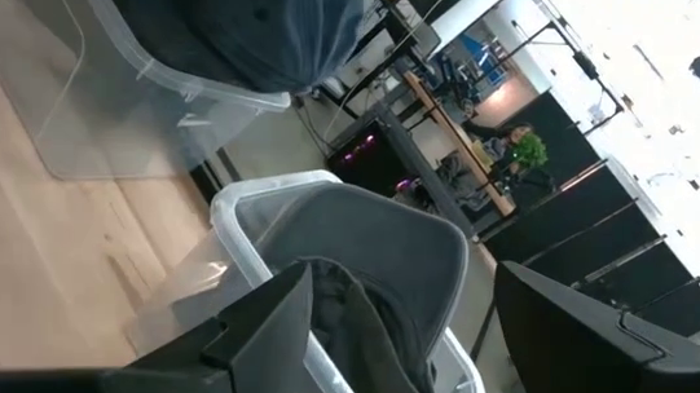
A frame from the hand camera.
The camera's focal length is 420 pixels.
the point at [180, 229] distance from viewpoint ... 0.42 m
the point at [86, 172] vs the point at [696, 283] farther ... the point at [696, 283]
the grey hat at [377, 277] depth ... 0.36 m
